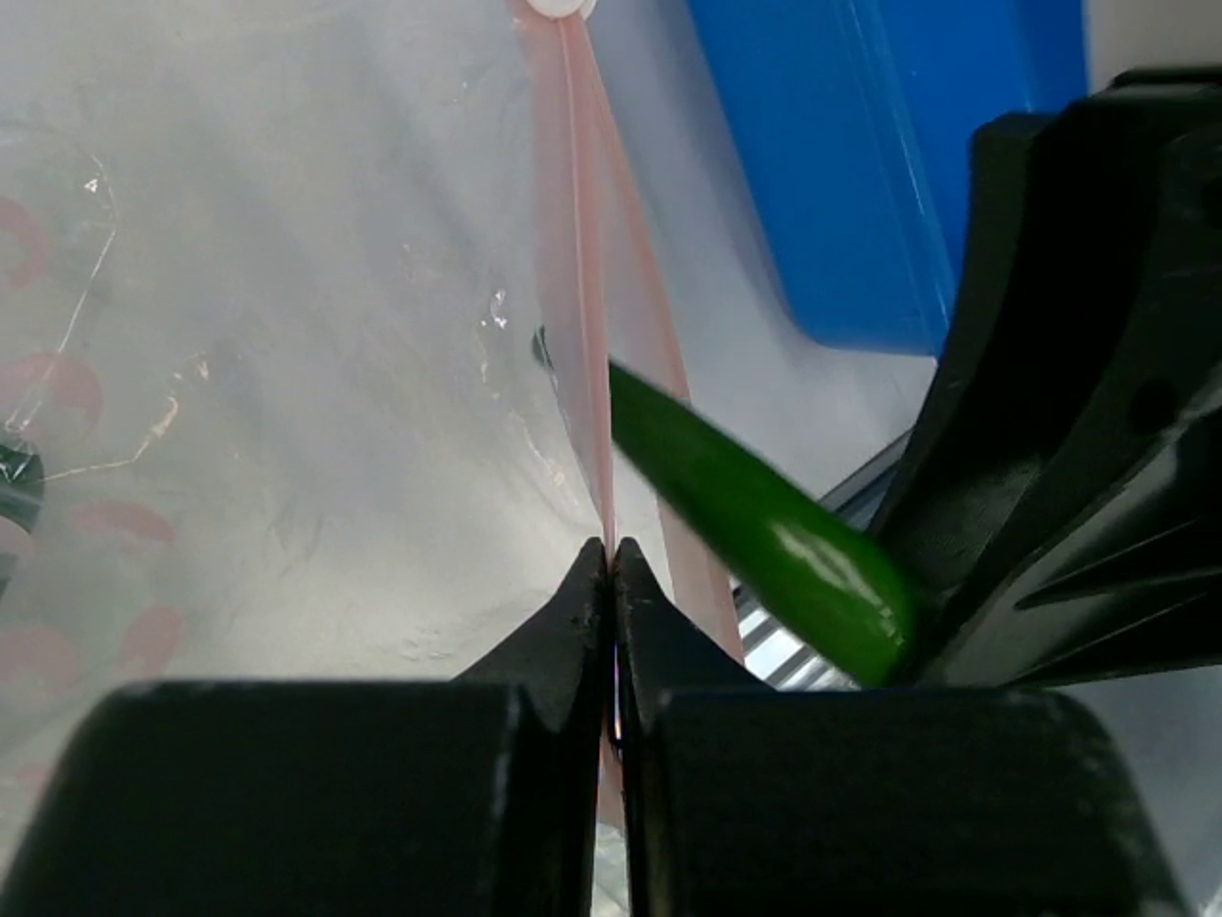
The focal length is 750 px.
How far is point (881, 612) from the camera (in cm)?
15.7
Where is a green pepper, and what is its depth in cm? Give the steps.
Pixel: (821, 577)
Edges: (613, 413), (911, 649)
Size in pixels = √((911 − 613)² + (649 − 413)²) = 380 px
True size ≈ 8.1 cm
Depth = focal length × true size / size in pixels = 750 × 8.1 / 380 = 16.0 cm
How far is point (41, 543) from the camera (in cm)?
27.5
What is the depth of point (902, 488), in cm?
16.7
